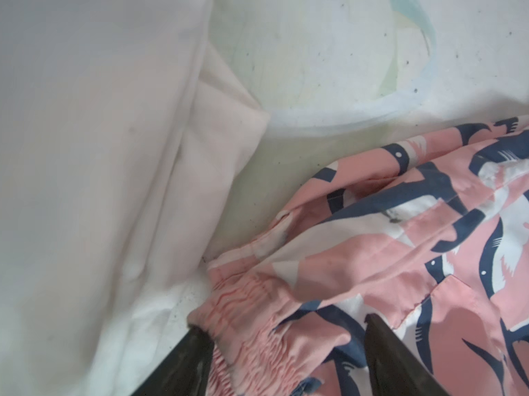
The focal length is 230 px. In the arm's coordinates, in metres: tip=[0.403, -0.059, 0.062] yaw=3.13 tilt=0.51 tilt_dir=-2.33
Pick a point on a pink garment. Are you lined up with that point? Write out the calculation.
Pink garment: at (508, 235)
Where the gripper would land: (259, 280)
Error right in the image ≈ 0.220 m
Error up in the image ≈ 0.009 m
Image right, in the arm's axes = (cos(yaw), sin(yaw)) = (cos(3.13), sin(3.13)) = (-1.000, 0.012)
Image up, in the arm's axes = (-sin(yaw), cos(yaw)) = (-0.012, -1.000)
Move = error right × image right + error up × image up = 0.220 × (-1.000, 0.012) + 0.009 × (-0.012, -1.000) = (-0.220, -0.006) m
Target = tip + move = (0.403, -0.059) + (-0.220, -0.006) = (0.183, -0.065) m
Distance to move = √((-0.220)² + (-0.006)²) = 0.220 m
Lined up (within 0.02 m)? 0.220 ≥ 0.02, so no
